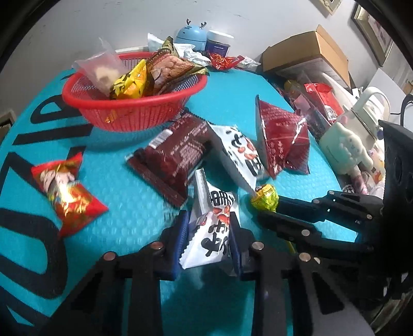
[request] Camera distance of the red basket at (134, 103)? Don't use digits.
[reply] ten centimetres
[request] Report the depth value at the white peanut packet at (211, 233). Don't use digits.
[reply] nine centimetres
[request] Estimate how far the red basket at (134, 103) lies from the dark brown packet at (175, 158) in the physical scene. Don't use digits.
[reply] six centimetres
[request] Based on this photo, what's the distance between the white peanut packet at (211, 233) and point (270, 73)? Don't use digits.
[reply] fifty-three centimetres
[request] Give the depth of the dark brown packet at (175, 158) relative to the camera. Don't use digits.
[reply] thirteen centimetres
[request] Need the closer of point (286, 53) and point (187, 171) to the camera.
[reply] point (187, 171)
[request] Which is nearer to the camera, would you say: point (206, 151) or point (286, 99)?
[reply] point (206, 151)
